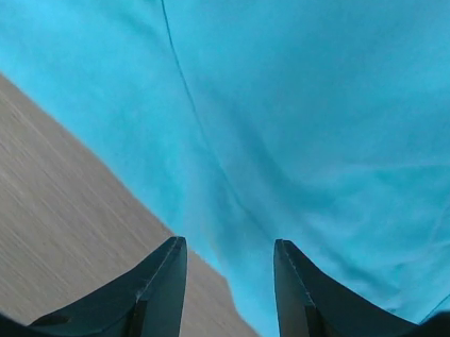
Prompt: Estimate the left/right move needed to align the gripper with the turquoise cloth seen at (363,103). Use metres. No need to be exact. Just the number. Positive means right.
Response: +0.06

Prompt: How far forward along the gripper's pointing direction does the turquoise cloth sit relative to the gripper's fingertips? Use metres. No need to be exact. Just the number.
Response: 0.07

